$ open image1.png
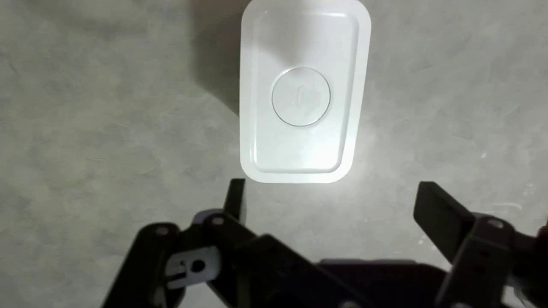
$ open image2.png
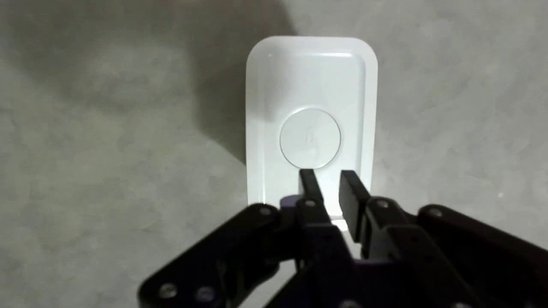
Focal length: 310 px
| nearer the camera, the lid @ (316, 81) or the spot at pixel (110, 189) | The lid @ (316, 81) |
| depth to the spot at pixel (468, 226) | 0.11m |
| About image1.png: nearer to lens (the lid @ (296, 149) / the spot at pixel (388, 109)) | The lid @ (296, 149) |
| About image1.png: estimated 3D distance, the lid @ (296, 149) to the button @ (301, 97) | 0.05m |
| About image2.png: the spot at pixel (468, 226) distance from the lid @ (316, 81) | 0.16m |
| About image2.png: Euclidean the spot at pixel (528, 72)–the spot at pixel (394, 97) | 0.19m |
